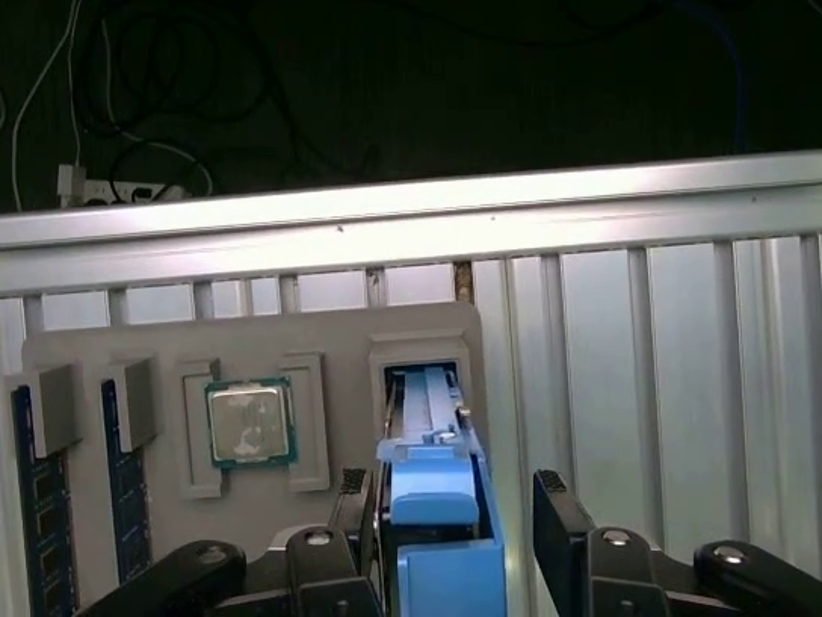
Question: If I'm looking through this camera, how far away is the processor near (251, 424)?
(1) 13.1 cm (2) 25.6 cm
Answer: 2

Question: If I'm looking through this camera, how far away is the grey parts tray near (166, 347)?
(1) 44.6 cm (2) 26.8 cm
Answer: 2

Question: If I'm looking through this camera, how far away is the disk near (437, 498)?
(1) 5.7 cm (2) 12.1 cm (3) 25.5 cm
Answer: 2

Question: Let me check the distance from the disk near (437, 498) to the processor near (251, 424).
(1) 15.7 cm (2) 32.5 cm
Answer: 1

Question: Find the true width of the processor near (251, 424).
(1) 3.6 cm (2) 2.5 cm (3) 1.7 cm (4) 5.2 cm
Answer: 1

